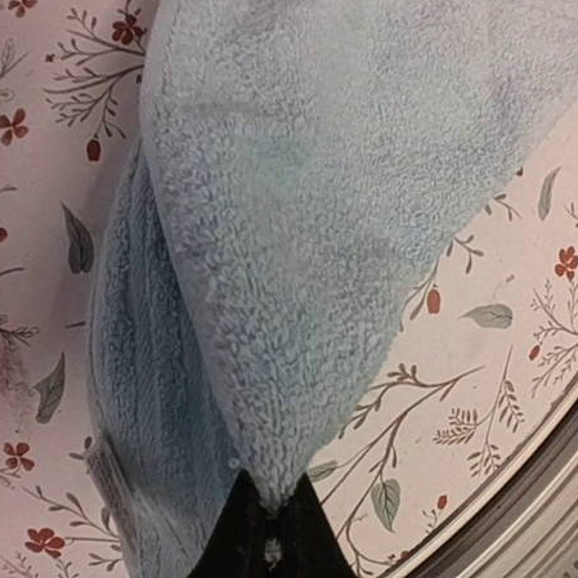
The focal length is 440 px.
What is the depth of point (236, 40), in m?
0.15
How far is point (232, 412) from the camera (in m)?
0.09
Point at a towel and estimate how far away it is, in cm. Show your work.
Pixel: (336, 108)
Opposite edges: (140, 100), (407, 292)
Size in the image = sqrt((407 - 140)**2 + (292 - 100)**2) = 329 px
Real size ~ 12.5 cm
Distance = focal length * real size / size in the image = 440 * 12.5 / 329 = 16.7 cm
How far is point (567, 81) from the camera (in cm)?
17.3
